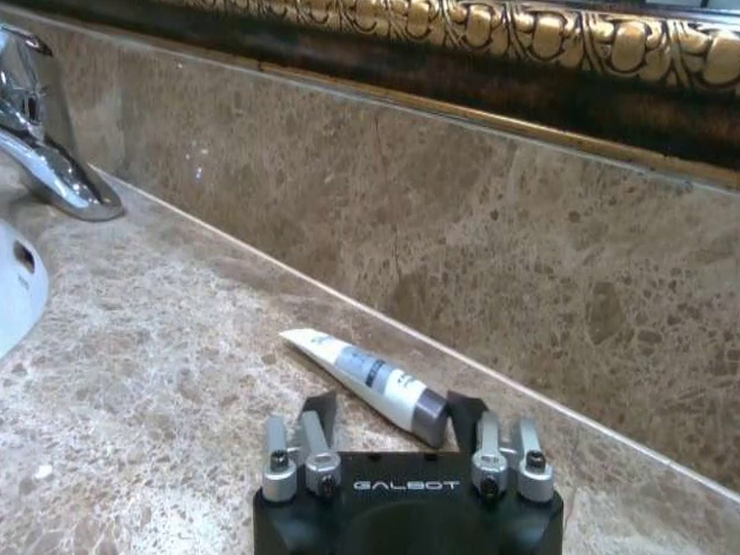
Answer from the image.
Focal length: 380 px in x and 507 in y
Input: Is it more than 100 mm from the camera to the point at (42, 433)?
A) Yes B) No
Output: A
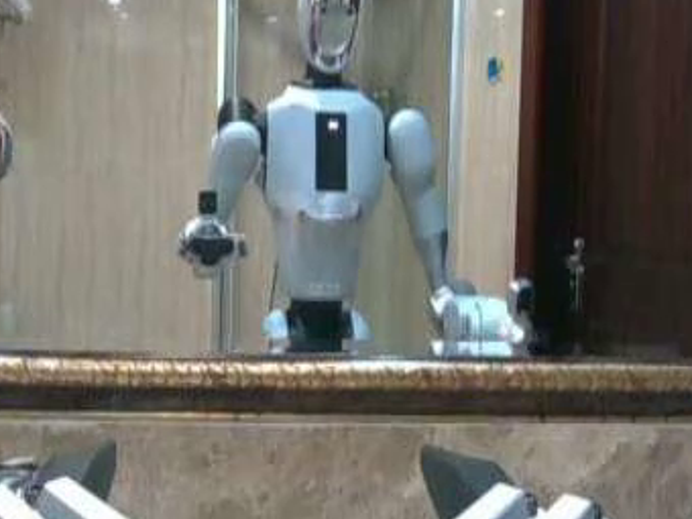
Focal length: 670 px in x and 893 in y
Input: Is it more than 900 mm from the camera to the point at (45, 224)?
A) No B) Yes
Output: B
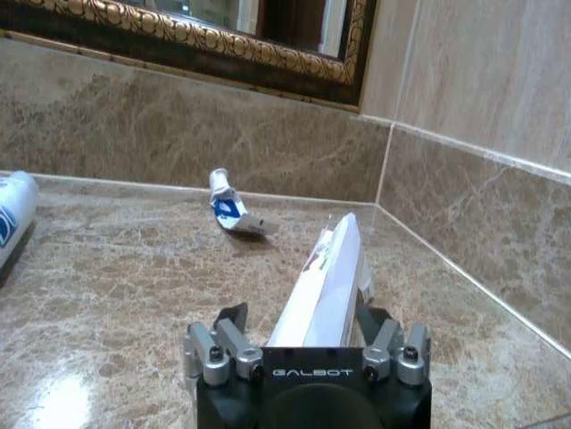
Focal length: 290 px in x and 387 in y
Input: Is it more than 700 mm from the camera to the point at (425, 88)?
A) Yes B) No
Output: B
